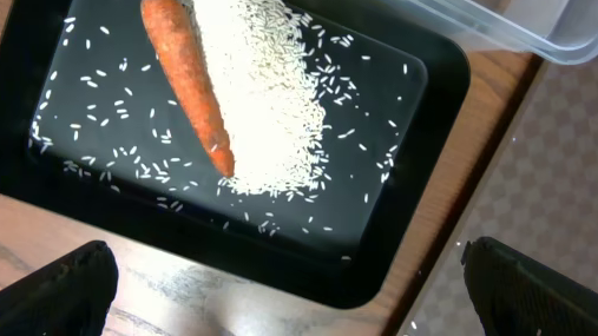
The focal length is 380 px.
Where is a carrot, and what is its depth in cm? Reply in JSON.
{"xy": [164, 15], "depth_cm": 23.5}
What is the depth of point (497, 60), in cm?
28.1
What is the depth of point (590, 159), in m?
0.291
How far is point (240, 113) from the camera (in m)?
0.269
